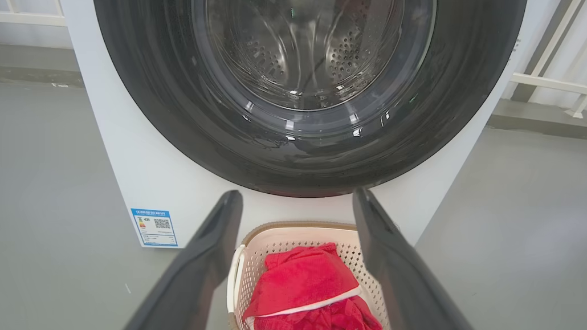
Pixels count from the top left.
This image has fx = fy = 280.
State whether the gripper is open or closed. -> The gripper is open.
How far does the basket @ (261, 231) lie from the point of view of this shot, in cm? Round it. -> 52 cm
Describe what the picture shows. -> A gripper is held in front of a white washing machine with a dark round opening, above a light-coloured basket holding red fabric on a grey floor.
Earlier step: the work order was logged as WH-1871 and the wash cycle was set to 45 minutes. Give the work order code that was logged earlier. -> The work order was logged as WH-1871.
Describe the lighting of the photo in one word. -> Bright
